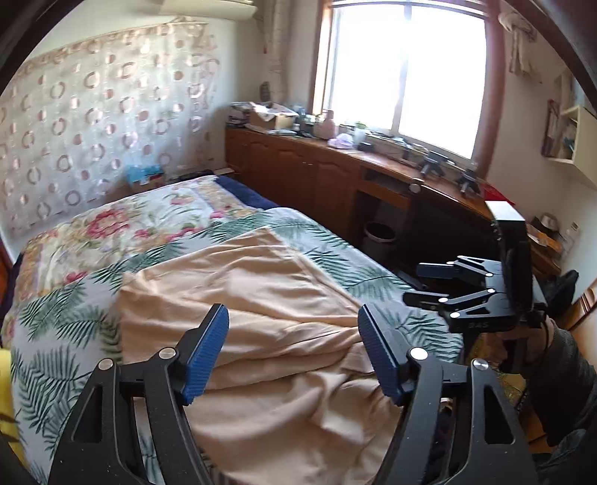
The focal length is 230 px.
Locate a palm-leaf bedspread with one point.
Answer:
[56,336]

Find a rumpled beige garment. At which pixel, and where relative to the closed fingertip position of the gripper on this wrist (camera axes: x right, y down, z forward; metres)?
[261, 321], offset (-0.035, 0.045, 0.121)

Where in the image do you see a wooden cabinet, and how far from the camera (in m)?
(299,175), 1.582 m

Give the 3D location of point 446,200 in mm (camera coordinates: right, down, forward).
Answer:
(486, -160, 602)

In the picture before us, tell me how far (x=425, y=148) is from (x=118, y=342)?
68.88 inches

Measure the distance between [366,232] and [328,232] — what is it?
1.099 metres

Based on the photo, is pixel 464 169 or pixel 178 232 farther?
pixel 464 169

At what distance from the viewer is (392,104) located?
133.1 cm

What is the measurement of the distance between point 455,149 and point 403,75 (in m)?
0.647

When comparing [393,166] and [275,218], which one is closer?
[275,218]

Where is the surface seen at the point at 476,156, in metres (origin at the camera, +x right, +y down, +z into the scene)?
(1.194, -0.613, 1.045)

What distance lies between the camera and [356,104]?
60.11 inches

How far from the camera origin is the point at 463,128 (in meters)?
1.054

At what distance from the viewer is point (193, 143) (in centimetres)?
179.2

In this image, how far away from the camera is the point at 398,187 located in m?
1.188

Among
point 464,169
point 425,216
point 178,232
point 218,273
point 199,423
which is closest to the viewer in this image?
point 199,423

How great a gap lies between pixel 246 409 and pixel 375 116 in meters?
1.867

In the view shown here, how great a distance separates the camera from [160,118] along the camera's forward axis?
146.5cm

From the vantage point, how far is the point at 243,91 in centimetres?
186.9

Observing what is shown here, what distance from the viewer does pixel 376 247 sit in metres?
1.390
